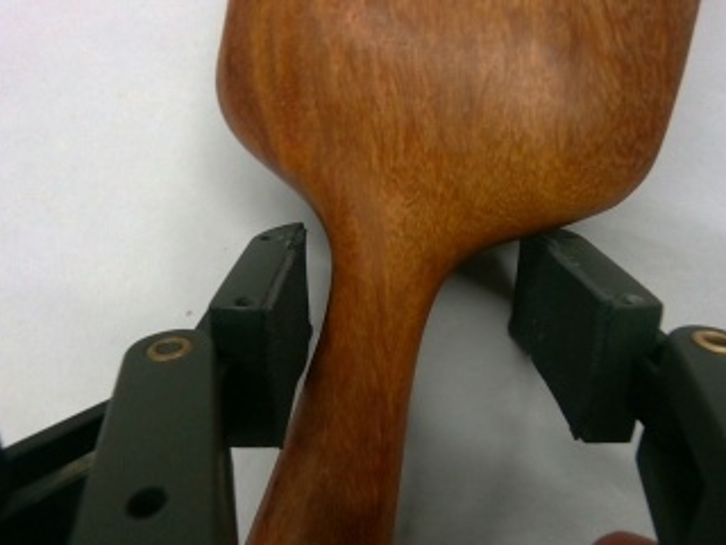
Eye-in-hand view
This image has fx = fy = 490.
In this image, the depth of pixel (137,98) is roughly 12.8 centimeters.
The range from the camera to pixel (162,130) is 12.6 centimeters.
Pixel (663,289) is at a depth of 10.7 centimeters.
The depth of pixel (214,464) is 5.0 centimeters.
From pixel (663,289) to pixel (262,364) it is 8.9 centimeters.
Looking through the camera, pixel (482,416) is about 10.5 centimeters away.
